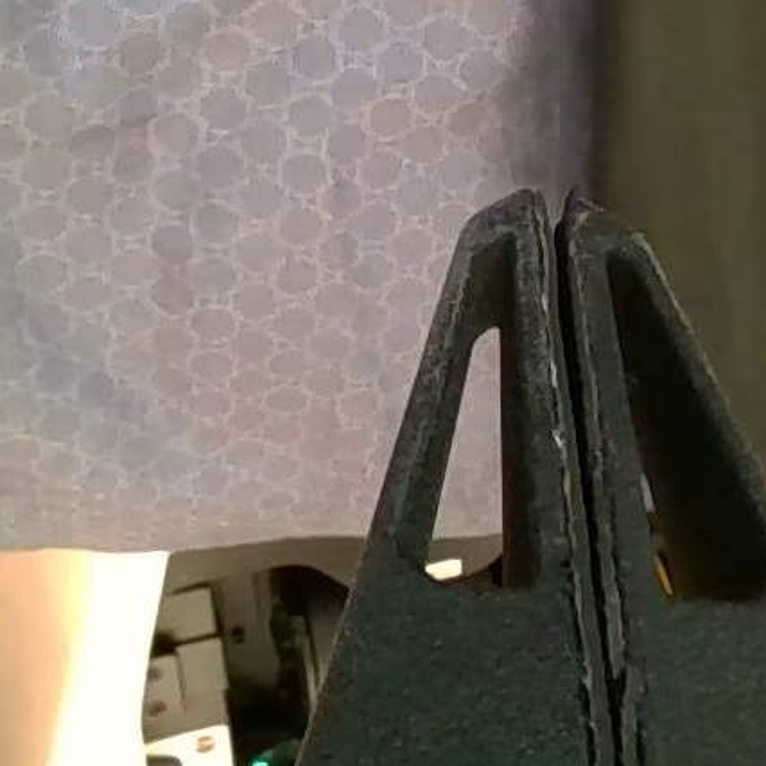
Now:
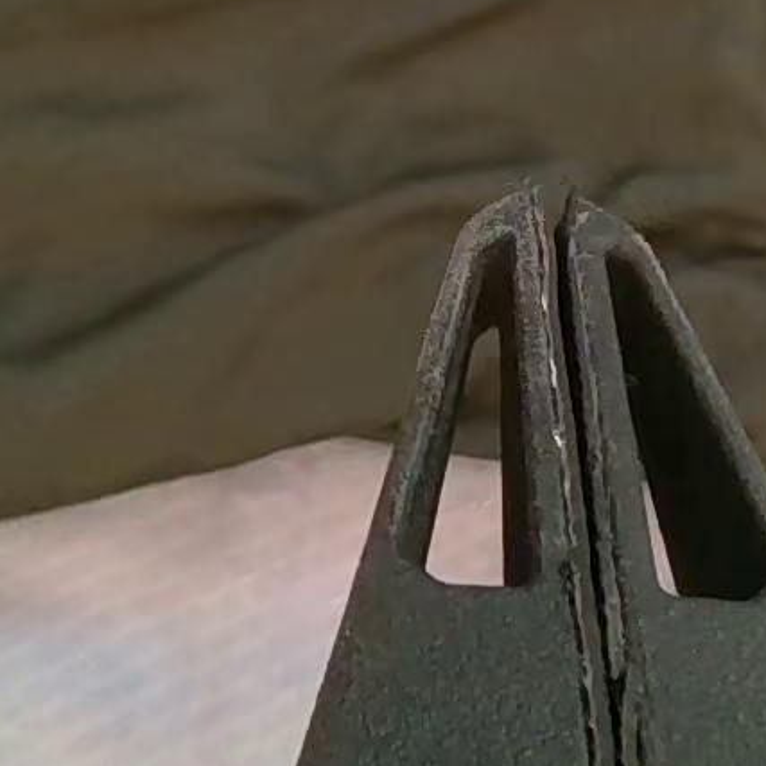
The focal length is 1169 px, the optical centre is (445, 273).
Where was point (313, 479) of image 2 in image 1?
out of view
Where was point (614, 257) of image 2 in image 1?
on the gripper
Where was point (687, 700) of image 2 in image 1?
on the gripper
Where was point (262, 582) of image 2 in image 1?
out of view
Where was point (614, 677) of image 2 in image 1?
on the gripper
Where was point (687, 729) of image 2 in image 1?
on the gripper
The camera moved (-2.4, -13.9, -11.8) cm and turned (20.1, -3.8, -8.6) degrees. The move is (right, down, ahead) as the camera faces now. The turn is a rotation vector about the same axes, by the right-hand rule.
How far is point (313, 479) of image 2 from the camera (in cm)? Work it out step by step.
In image 1: out of view, so can't triangulate
Depth by eye ≈ 27.3 cm
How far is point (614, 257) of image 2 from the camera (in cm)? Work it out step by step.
In image 1: it moves with the camera, so can't triangulate
Depth by eye ≈ 11.3 cm
